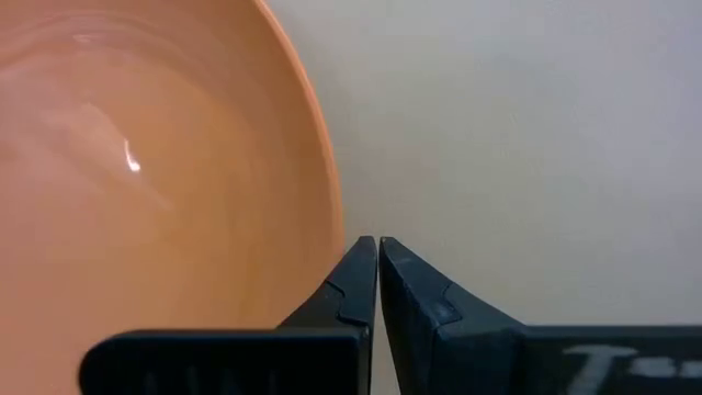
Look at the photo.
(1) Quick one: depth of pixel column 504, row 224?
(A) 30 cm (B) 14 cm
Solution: B
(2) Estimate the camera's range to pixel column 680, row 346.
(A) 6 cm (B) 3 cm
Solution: B
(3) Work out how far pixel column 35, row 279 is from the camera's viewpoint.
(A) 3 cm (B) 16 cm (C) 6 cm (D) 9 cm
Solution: B
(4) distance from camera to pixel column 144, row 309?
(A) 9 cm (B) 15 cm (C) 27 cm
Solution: B
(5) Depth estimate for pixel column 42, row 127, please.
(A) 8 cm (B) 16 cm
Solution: B
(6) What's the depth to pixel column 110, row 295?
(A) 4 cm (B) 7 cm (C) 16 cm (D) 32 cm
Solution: C
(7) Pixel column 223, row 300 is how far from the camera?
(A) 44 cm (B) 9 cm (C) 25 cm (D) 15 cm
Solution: D
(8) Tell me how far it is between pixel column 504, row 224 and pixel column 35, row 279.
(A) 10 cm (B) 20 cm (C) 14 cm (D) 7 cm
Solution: B
